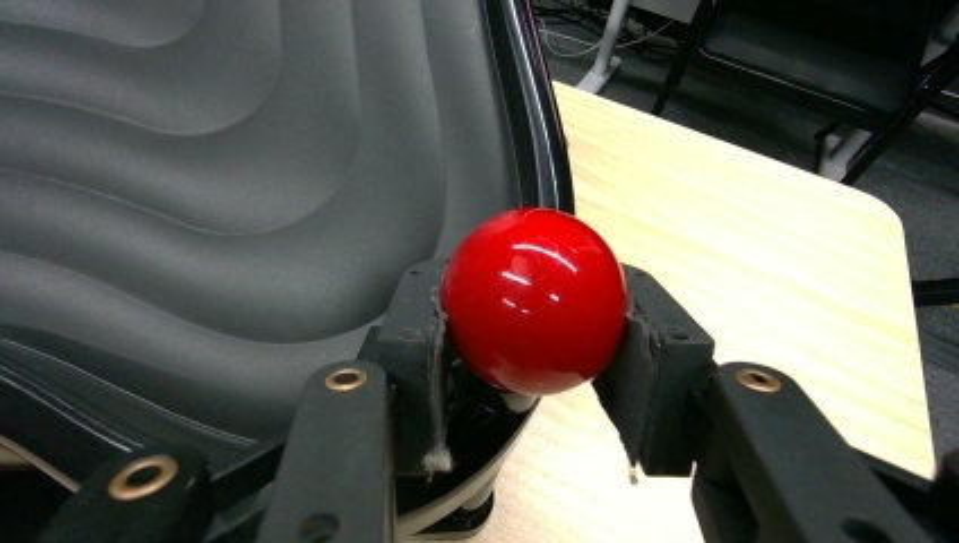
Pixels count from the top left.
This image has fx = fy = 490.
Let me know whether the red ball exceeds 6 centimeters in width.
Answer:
no
